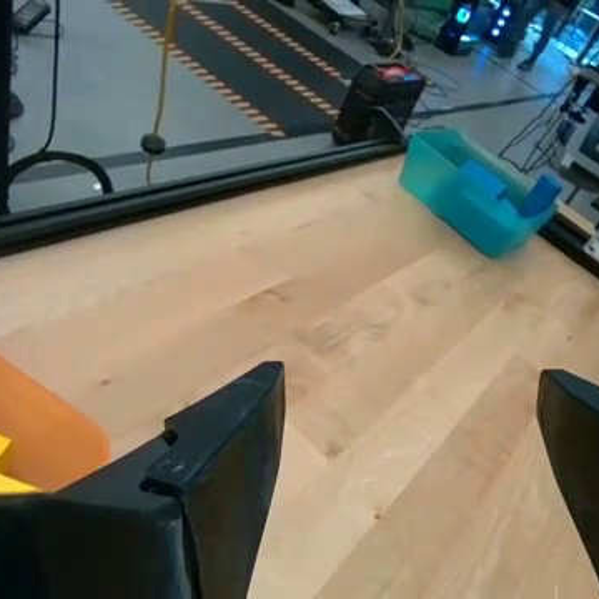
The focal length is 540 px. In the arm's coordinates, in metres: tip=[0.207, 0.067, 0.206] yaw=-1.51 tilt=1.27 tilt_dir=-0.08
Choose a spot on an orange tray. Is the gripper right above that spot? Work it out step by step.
Orange tray: pixel (17, 400)
Spot straight below the gripper: below the picture
Offset right in the picture: about -0.120 m
Offset up in the picture: about 0.101 m
Picture right, in the arm's axes = (cos(yaw), sin(yaw)) = (cos(-1.51), sin(-1.51)) = (0.061, -0.998)
Picture up, in the arm's axes = (-sin(yaw), cos(yaw)) = (0.998, 0.061)
Move = offset right * picture right + offset up * picture up = -0.120 * (0.061, -0.998) + 0.101 * (0.998, 0.061) = (0.093, 0.126) m
New position = tip + move = (0.207, 0.067) + (0.093, 0.126) = (0.300, 0.193) m
Length of the move = sqrt(0.093^2 + 0.126^2) = 0.157 m
Lined up (within 0.02 m)? 0.157 >= 0.02, so no
